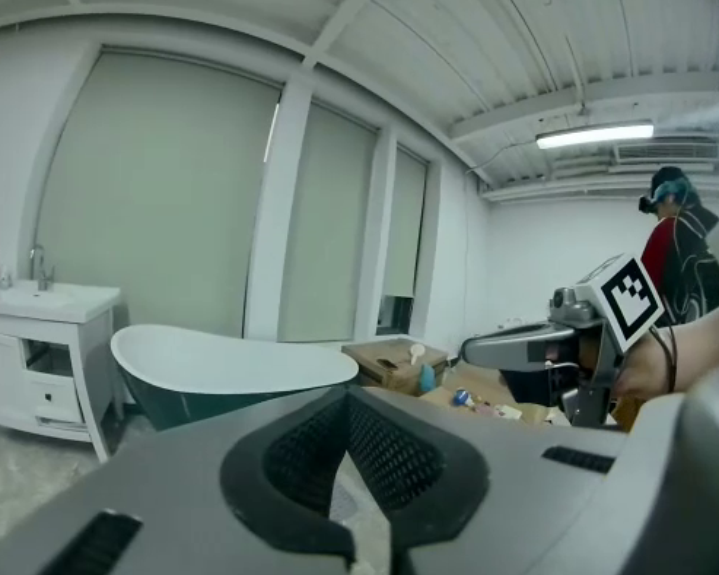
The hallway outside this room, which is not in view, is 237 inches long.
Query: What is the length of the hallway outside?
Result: The hallway is 237 inches long.
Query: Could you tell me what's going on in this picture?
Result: A gripper's camera looks across a white room with covered windows, a sink cabinet, a tub and some cardboard boxes, while a person at the right stands near a second device with a black-and-white marker.
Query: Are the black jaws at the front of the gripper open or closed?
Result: The gripper is open, with a gap between its jaws.
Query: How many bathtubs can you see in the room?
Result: There is one bathtub.
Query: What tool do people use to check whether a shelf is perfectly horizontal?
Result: A spirit level
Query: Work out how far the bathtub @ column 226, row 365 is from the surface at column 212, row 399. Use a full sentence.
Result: The bathtub @ column 226, row 365 and the surface at column 212, row 399 sit about 1.8 ft from each other.
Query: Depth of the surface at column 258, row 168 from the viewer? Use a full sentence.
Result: The picture puts the surface at column 258, row 168 at a depth of 4.6 ft.
